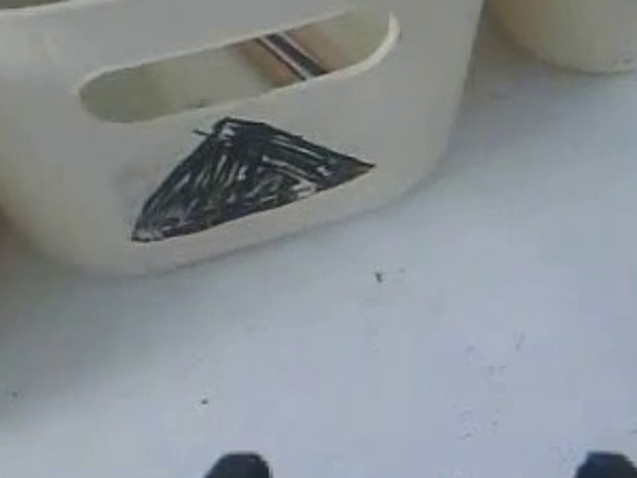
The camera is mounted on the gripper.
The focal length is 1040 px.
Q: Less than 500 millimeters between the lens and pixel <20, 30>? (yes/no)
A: yes
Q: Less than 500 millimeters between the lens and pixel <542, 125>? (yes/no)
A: yes
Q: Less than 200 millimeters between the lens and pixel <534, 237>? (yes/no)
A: no
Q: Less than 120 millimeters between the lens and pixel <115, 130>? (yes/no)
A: no
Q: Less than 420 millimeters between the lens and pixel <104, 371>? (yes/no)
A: yes
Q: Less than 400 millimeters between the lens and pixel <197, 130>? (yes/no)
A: yes
